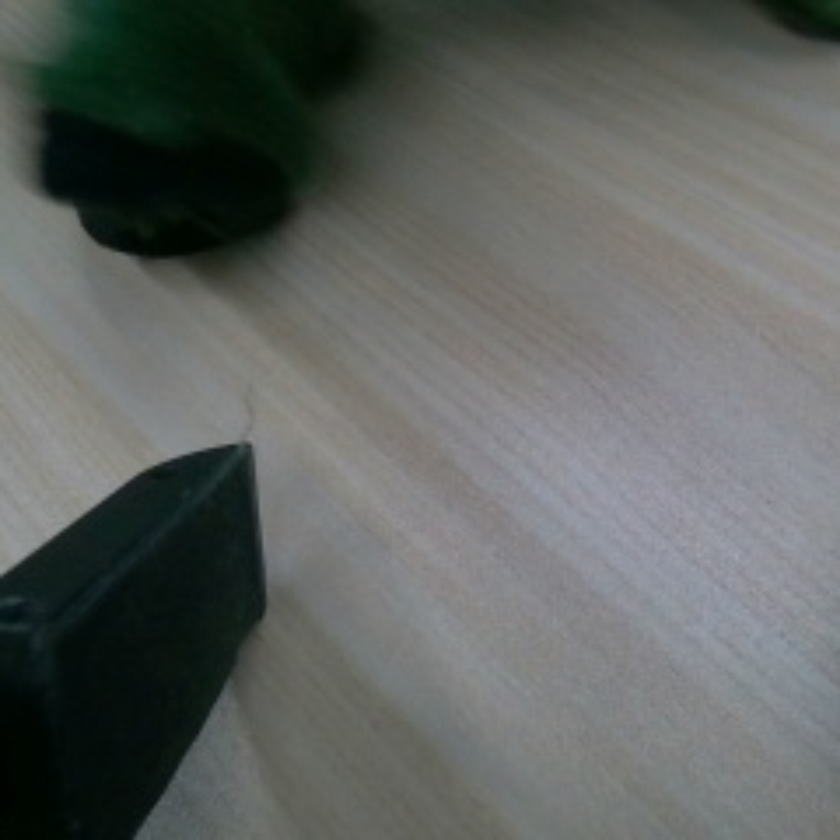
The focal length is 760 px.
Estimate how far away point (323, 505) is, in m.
0.106
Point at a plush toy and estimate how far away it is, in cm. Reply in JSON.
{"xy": [183, 82], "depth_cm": 10.4}
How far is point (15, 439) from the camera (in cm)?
11.0
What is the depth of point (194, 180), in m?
0.111
